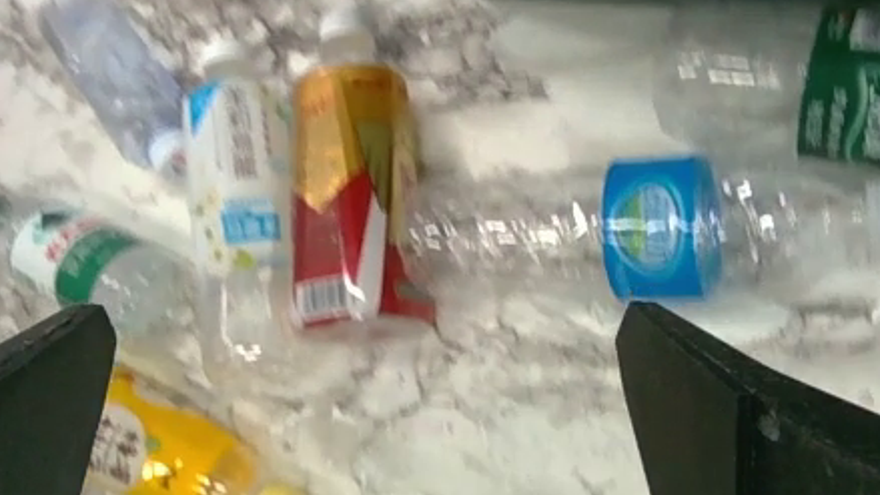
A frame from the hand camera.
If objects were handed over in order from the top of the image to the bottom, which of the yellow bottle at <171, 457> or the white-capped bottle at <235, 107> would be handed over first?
the white-capped bottle

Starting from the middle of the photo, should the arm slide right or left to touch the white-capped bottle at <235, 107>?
left

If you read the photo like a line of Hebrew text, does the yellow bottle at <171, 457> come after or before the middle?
after

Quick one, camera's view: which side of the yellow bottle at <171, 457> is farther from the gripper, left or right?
left

